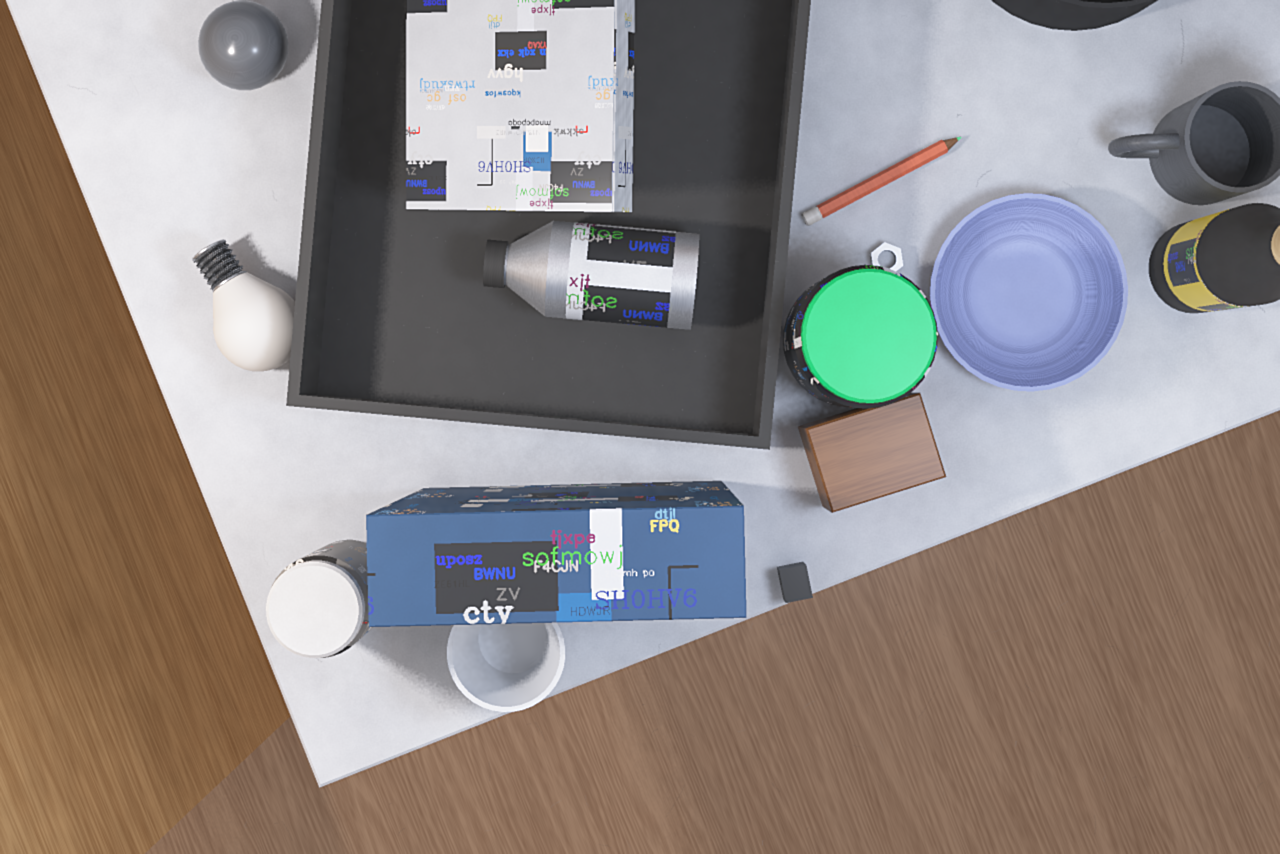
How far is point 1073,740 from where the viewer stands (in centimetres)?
212.4

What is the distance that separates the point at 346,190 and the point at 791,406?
322mm

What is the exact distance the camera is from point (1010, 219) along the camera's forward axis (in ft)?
4.390

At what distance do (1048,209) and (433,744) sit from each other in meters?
1.034

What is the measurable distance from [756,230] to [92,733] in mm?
580

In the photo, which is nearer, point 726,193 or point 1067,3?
point 1067,3

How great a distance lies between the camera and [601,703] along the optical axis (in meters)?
2.123

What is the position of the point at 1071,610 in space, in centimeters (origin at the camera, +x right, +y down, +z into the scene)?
(44.2, 18.8, 212.1)

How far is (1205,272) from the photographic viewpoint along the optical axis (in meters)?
1.223

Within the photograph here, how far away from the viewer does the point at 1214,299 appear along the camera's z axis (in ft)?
4.089

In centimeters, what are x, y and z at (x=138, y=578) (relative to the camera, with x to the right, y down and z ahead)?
(-41.5, 12.5, 171.4)

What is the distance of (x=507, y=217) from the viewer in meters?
1.348

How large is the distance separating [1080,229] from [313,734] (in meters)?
0.597

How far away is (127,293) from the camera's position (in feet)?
4.436

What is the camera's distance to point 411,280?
1.349 metres

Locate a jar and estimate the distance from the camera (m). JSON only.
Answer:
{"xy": [321, 601], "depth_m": 1.203}

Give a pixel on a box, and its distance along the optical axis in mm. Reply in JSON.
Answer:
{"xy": [557, 554], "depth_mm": 1065}

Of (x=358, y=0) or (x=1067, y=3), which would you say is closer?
(x=1067, y=3)

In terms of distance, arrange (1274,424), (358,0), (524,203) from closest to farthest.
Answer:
(524,203) → (358,0) → (1274,424)
